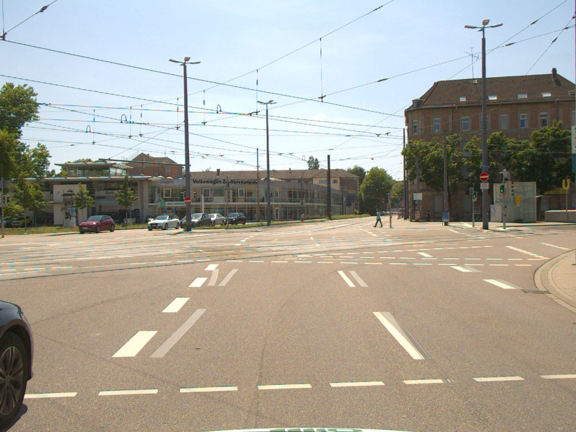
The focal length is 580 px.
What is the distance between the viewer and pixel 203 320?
8.57m

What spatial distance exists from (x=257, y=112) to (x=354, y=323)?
59.2ft

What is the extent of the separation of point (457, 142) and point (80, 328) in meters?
73.5

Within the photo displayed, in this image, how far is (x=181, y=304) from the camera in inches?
392

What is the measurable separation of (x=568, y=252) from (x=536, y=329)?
14079 millimetres

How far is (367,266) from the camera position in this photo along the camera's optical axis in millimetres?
16043

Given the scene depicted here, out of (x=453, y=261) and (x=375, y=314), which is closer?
(x=375, y=314)

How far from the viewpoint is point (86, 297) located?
1063 centimetres

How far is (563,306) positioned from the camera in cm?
981

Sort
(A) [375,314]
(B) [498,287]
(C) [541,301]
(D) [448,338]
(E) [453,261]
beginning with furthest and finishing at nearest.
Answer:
(E) [453,261]
(B) [498,287]
(C) [541,301]
(A) [375,314]
(D) [448,338]

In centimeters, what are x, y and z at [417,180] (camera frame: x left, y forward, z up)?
(-1543, 6942, 408)

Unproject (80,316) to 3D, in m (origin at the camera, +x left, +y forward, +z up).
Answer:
(3.16, 8.81, -1.46)

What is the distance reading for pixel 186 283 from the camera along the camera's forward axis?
40.9 feet

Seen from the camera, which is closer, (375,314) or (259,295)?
(375,314)

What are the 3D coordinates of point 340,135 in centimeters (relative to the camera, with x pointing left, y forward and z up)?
(-314, 3484, 463)

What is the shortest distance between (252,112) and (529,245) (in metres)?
12.7

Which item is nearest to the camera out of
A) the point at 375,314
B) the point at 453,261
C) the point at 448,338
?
the point at 448,338

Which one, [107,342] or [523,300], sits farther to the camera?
[523,300]

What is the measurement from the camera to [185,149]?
4899 centimetres

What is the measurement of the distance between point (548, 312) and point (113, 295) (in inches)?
299

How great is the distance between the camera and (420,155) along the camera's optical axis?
77940 mm

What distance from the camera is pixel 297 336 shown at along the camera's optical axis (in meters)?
7.24

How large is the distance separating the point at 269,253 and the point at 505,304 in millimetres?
10831
